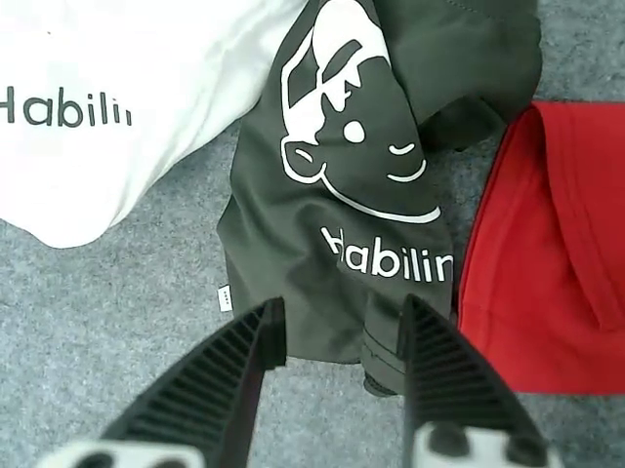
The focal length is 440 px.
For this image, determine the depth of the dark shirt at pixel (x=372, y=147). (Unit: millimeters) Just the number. 216
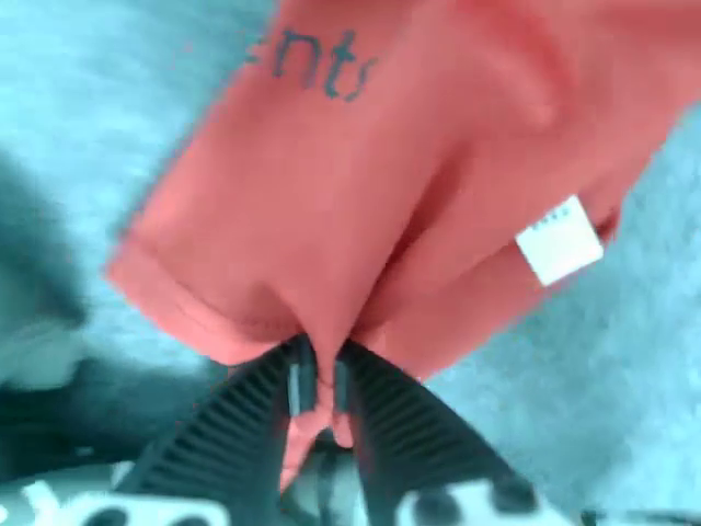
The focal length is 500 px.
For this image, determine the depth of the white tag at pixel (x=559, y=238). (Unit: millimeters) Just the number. 152
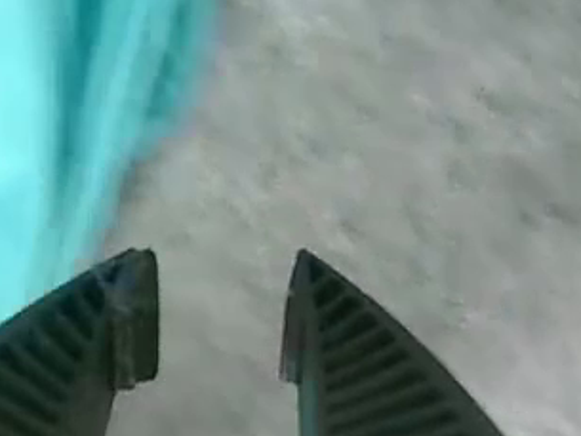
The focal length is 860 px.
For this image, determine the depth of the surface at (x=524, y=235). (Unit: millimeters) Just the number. 240
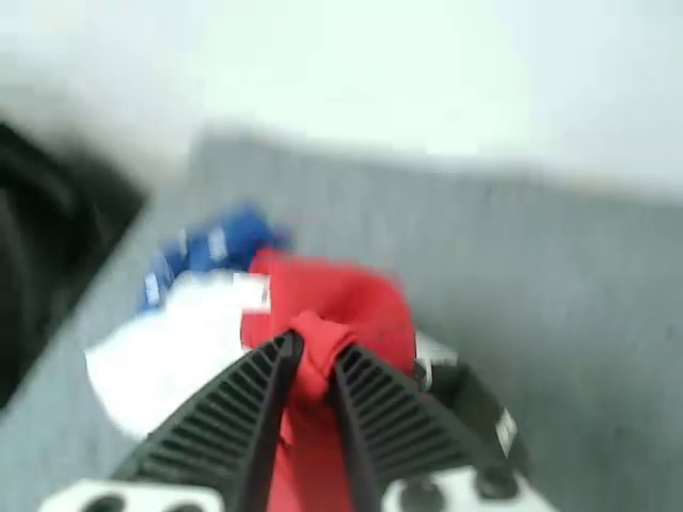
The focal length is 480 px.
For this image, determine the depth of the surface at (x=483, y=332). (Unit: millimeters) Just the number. 379
